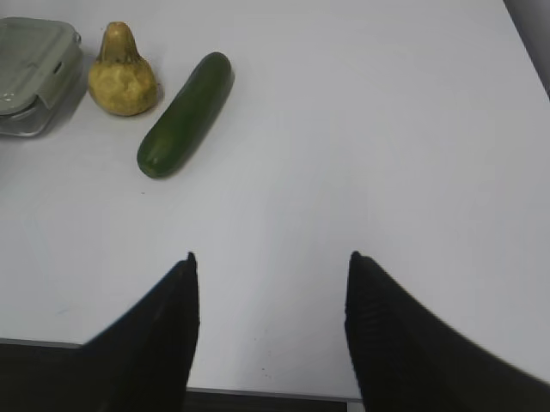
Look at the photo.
Can the hand, opened 100 mm, get around the pear at (x=122, y=73)?
=> Yes.
camera to the cucumber at (x=185, y=114) distance pls
No need to be exact. Tell me briefly.
=> About 410 mm.
